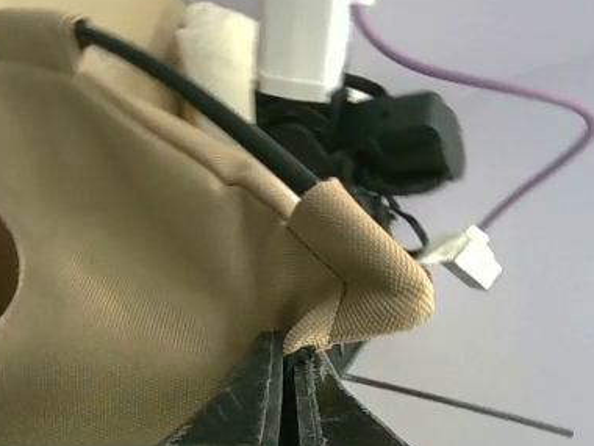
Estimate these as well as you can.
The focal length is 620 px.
the tan fabric at (x=143, y=280) ↔ the spot at pixel (x=527, y=406) distance (cm) ... 66.6
sensor-to-spot at pixel (x=119, y=277) distance (cm) ... 16.5
camera range to the spot at pixel (x=227, y=266) (cm) ... 15.6
